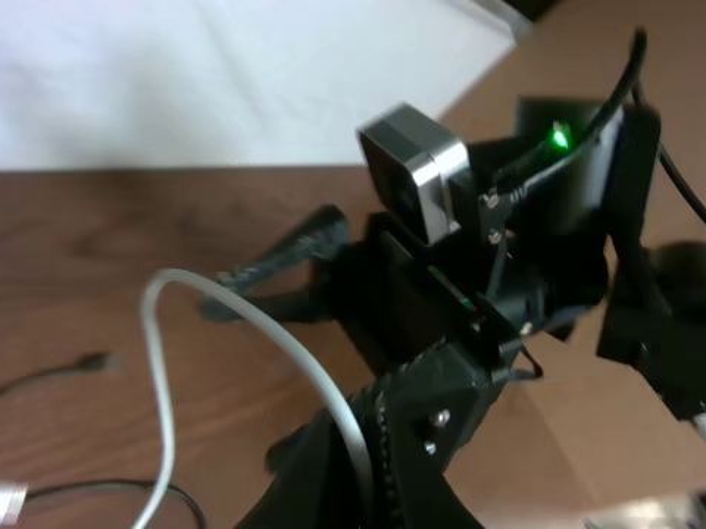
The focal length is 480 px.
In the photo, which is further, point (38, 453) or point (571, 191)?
point (38, 453)

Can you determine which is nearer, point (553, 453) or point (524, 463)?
point (524, 463)

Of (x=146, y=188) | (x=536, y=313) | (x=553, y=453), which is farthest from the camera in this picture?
(x=553, y=453)

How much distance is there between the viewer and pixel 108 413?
452 mm

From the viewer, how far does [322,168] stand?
2.937 feet

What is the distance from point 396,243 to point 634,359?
0.413 feet

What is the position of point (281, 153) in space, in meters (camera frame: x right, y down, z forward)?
(-0.116, -0.181, 0.781)

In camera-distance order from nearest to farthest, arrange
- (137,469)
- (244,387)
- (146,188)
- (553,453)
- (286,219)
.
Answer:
(137,469) < (244,387) < (146,188) < (286,219) < (553,453)

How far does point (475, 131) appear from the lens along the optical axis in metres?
0.929

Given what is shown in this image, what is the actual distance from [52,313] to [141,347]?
0.294 feet

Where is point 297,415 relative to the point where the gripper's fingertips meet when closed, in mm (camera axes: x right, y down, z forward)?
(-68, 151, 491)

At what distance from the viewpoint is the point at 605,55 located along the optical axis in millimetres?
775

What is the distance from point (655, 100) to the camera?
74.1cm

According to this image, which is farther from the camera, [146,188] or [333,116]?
[333,116]

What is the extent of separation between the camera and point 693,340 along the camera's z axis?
0.683 ft

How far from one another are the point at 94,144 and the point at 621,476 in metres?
1.008

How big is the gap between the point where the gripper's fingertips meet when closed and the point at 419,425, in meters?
0.086

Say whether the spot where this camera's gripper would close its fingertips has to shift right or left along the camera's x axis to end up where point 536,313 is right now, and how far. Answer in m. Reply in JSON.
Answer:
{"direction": "right", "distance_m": 0.090}

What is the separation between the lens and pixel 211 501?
0.471m

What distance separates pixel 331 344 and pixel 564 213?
0.491 metres

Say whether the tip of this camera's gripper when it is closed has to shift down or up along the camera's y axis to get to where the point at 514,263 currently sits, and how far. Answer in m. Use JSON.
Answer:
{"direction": "up", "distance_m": 0.034}

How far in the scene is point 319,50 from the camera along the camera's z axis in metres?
0.603

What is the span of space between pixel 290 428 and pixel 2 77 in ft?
1.487

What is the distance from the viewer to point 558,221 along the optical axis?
0.231 m

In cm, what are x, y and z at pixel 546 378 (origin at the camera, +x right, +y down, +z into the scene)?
(37.9, 22.3, 92.9)

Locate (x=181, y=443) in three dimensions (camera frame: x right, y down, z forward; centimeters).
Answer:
(-17.3, 18.0, 48.1)

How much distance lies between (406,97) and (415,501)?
84.3 centimetres
